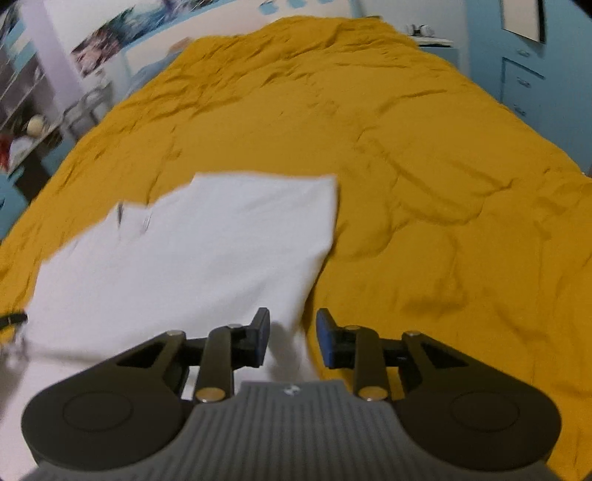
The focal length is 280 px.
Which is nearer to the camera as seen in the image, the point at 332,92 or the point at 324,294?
the point at 324,294

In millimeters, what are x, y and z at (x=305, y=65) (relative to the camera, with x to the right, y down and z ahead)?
(40, -587, 742)

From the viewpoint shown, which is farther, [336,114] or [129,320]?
[336,114]

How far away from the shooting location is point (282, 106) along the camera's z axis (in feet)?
1.626

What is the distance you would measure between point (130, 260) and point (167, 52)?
1.809 m

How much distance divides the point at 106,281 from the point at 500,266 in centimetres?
39.7

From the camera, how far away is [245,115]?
515 millimetres

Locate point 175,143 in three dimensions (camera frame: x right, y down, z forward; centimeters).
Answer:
(-25.7, -23.0, 53.5)

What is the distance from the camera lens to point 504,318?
137 millimetres

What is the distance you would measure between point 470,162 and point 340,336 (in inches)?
10.54

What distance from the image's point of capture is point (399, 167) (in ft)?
0.901

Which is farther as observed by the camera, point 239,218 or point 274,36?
point 274,36

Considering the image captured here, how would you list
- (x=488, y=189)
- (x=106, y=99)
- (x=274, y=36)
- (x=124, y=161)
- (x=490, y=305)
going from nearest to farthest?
(x=490, y=305), (x=488, y=189), (x=124, y=161), (x=274, y=36), (x=106, y=99)

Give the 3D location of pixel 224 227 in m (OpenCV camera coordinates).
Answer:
(-0.071, -0.022, 0.280)

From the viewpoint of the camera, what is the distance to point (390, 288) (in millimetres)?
184

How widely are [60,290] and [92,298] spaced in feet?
0.324

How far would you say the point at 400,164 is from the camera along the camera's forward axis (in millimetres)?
277

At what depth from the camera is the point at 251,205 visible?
292mm

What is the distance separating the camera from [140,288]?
25.3cm

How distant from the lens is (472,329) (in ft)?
0.465

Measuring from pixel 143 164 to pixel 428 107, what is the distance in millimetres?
569

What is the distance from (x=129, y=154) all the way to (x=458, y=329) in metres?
0.789

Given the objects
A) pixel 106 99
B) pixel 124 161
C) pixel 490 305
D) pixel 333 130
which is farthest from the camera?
pixel 106 99
